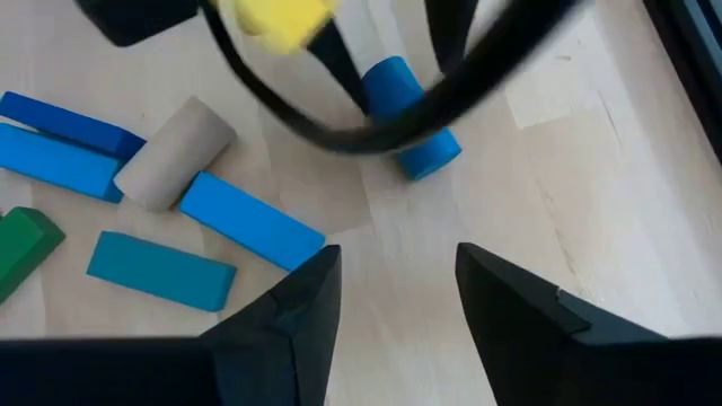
Would a small move of the gripper to the camera's left take it farther from the plain wood cylinder near x=196, y=134?
No.

From the wrist camera's view, if the gripper slides left, is it moving toward or away from the plain wood cylinder near x=196, y=134?
Toward.

Viewed upside down, would the blue block near x=227, y=209 look lower in the photo than the plain wood cylinder near x=196, y=134?
No.

